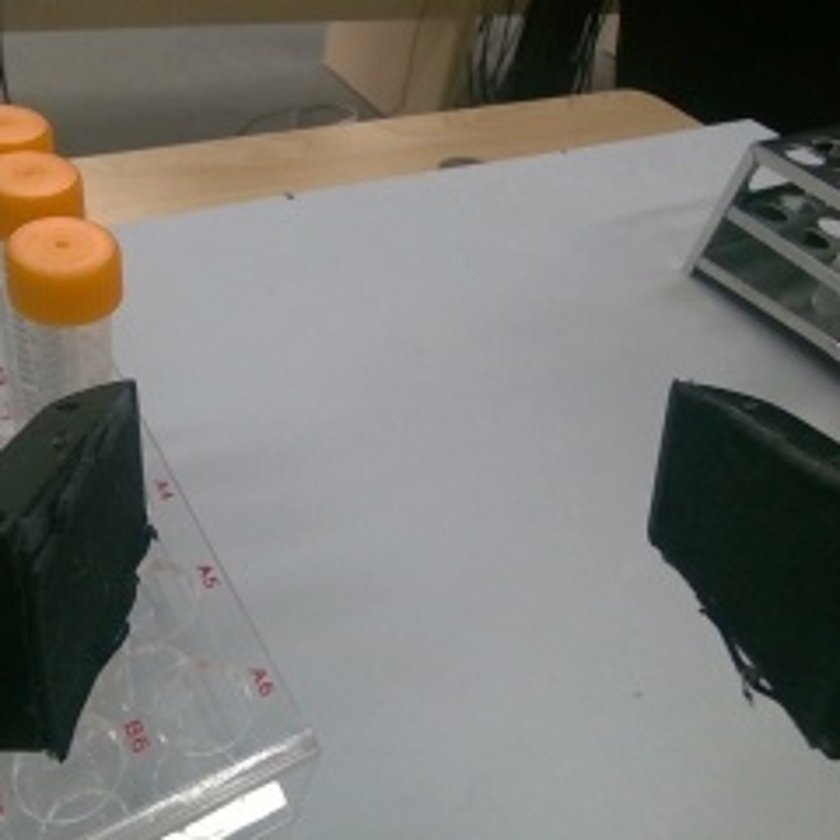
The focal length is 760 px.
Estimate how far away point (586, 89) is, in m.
1.47
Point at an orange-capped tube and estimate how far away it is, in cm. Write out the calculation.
Location: (61, 253)
Edges: (11, 321), (109, 315)
Size in pixels = sqrt((109 - 11)^2 + (321 - 315)^2) = 98 px
Actual size: about 1.9 cm
Depth = focal length * actual size / size in pixels = 760 * 1.9 / 98 = 14.7 cm
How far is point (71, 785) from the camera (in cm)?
12.4
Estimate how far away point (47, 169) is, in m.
0.16
